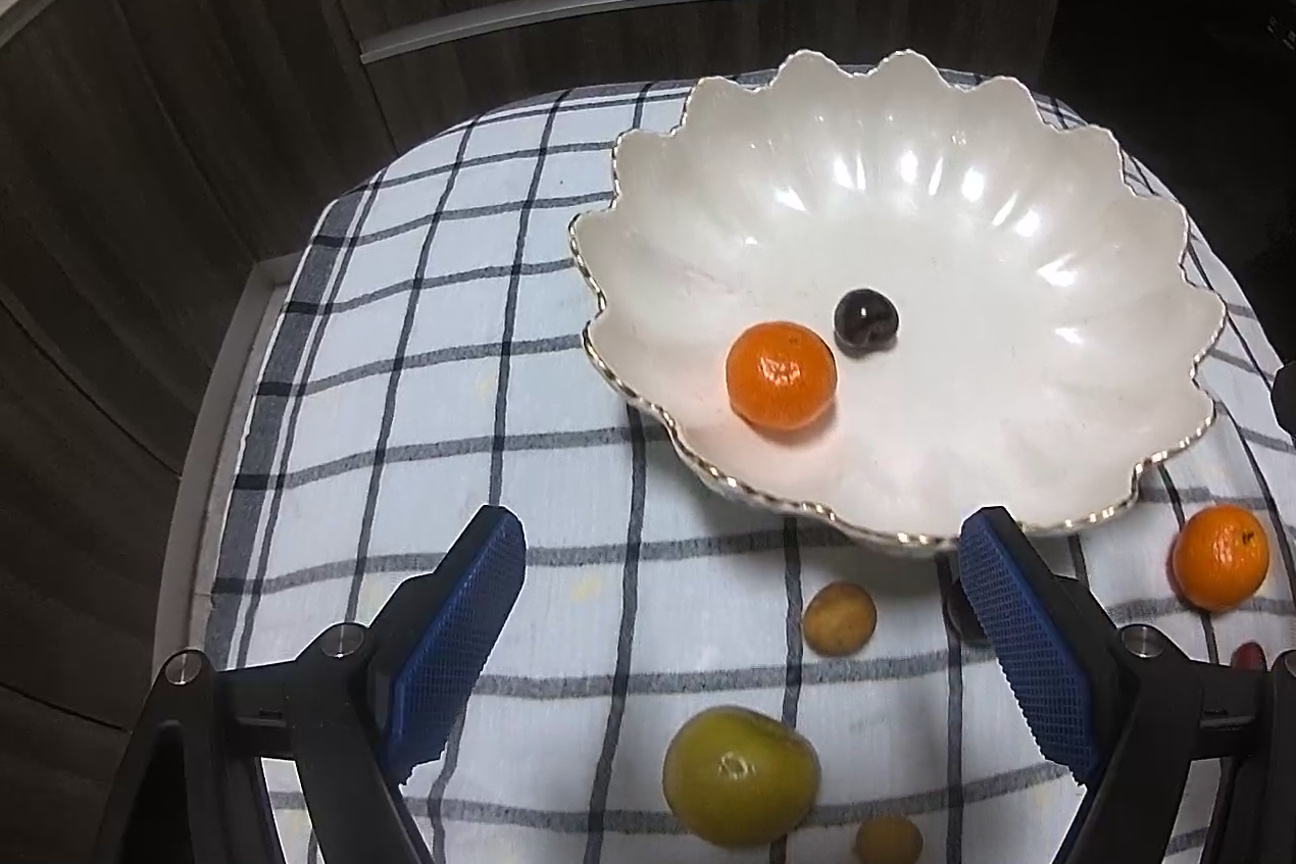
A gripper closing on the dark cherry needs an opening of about 29 mm.
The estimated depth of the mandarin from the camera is 232 mm.
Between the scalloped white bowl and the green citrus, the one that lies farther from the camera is the scalloped white bowl.
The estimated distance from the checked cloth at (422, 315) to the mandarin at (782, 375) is 199 mm.
